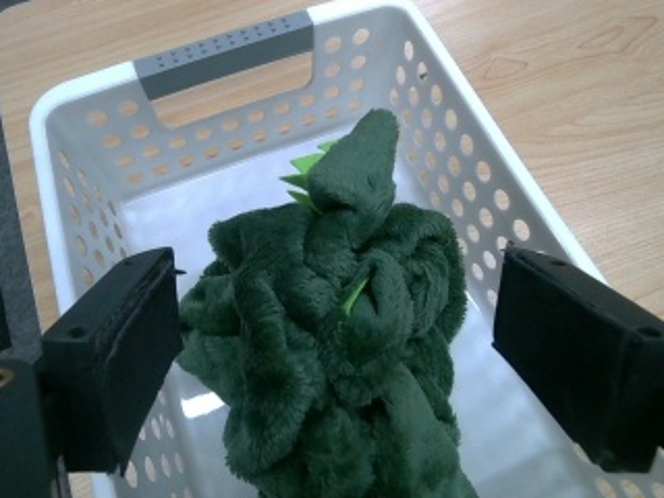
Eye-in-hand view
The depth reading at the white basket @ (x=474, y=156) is 19.0 cm.
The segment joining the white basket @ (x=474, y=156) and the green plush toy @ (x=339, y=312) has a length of 9.9 cm.
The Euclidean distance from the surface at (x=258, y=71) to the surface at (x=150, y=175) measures 9.9 cm.
